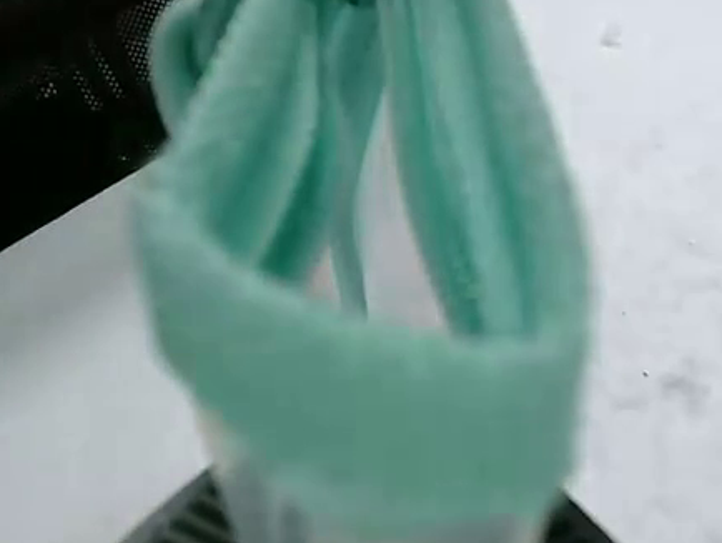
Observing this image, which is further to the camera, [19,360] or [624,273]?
[19,360]

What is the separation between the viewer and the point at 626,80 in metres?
0.397

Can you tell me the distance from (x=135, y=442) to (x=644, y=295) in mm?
219

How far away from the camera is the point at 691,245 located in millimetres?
304

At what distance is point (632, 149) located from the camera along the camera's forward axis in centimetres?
35.7

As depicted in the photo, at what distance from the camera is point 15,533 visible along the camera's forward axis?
0.312 metres

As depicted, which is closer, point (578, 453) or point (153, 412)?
point (578, 453)

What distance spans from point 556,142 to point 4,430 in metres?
0.288

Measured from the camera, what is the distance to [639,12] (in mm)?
440

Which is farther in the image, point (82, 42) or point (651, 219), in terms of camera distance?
point (82, 42)

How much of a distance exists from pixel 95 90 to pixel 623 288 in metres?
0.488

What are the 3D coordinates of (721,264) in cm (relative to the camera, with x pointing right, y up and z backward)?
(14.4, 0.3, -29.2)

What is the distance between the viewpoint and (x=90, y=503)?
311 mm

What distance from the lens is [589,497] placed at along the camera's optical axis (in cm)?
24.5

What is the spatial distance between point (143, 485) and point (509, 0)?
37.5 centimetres

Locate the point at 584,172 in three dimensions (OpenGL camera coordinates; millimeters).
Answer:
(108, 48, -356)

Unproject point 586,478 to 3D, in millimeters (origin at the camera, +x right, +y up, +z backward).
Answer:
(76, -69, -250)

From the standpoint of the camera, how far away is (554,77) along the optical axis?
16.52 inches

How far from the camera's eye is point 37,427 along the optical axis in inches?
13.82

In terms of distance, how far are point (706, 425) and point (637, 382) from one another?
0.091 ft

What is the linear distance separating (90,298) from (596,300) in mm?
261

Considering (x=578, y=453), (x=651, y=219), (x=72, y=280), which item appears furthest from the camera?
(x=72, y=280)

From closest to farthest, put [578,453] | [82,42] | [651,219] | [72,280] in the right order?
[578,453]
[651,219]
[72,280]
[82,42]
